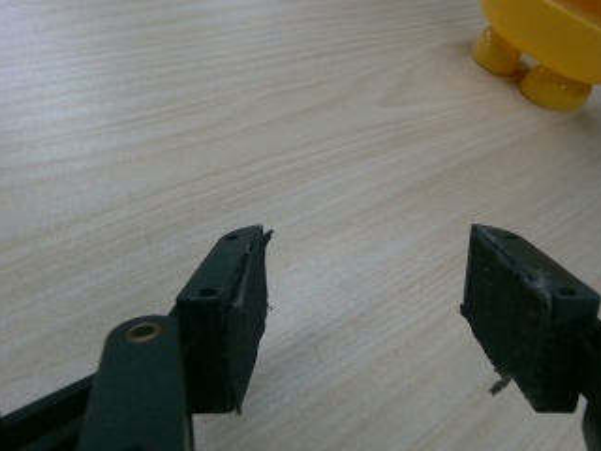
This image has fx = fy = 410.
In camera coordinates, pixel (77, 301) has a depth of 12.8 centimetres.
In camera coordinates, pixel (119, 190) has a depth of 15.5 centimetres.
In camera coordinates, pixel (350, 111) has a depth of 21.1 centimetres.
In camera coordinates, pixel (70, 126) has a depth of 17.0 centimetres.
